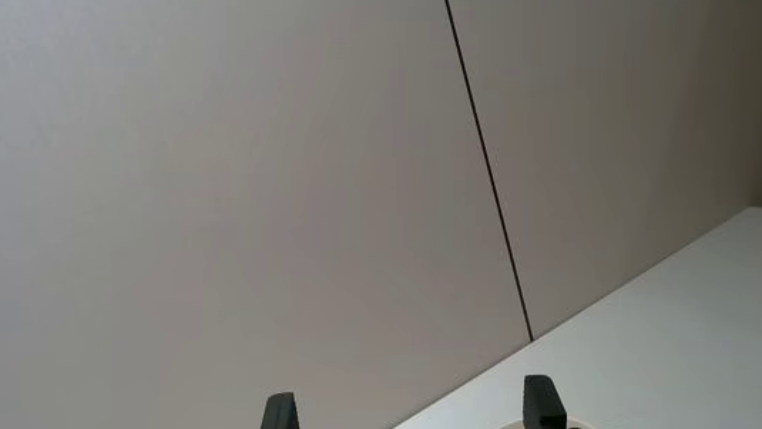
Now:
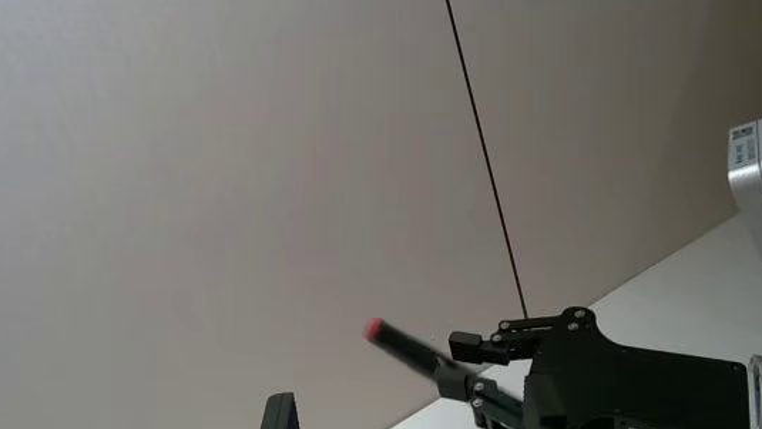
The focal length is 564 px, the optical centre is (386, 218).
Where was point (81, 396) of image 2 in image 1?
[84, 397]
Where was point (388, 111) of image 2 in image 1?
[388, 112]
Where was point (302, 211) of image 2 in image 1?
[303, 212]
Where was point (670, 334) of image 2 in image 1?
[670, 333]
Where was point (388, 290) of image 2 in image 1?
[388, 290]
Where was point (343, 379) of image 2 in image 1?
[345, 380]
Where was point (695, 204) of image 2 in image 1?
[696, 203]
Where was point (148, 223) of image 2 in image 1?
[150, 224]
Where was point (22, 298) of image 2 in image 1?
[24, 300]
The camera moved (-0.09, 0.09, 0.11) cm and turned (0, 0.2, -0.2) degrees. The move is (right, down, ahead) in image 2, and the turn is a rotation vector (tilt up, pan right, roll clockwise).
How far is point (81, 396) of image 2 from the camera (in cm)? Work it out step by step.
In image 1: (84, 397)
Lens distortion: small
Without the rotation = (84, 397) rotated by (0, -0.2, 0.2) degrees = (81, 396)
Shift in x = 81 - 81 = 0 px, too small to triangulate
Depth ≈ 43.7 cm
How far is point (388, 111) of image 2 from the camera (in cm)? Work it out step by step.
In image 1: (388, 112)
Lens distortion: small
Without the rotation = (388, 112) rotated by (0, -0.2, 0.2) degrees = (386, 112)
Shift in x = 386 - 388 = -2 px, too small to triangulate
Depth ≈ 52.7 cm
